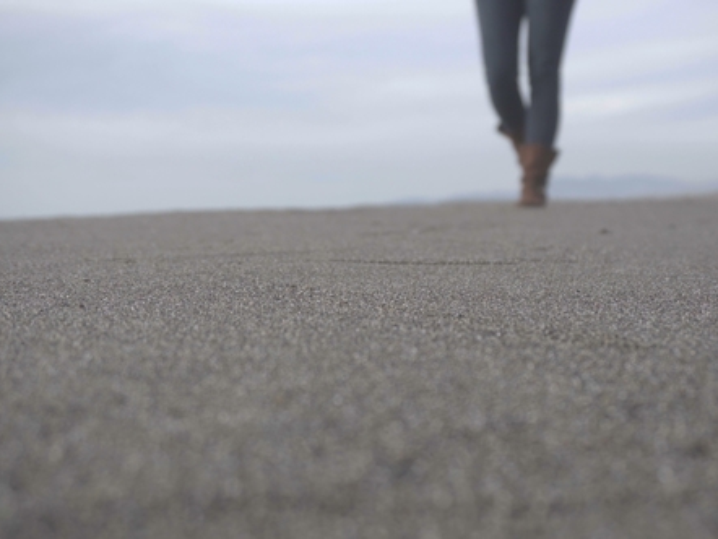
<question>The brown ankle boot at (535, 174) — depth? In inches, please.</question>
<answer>108.3</answer>
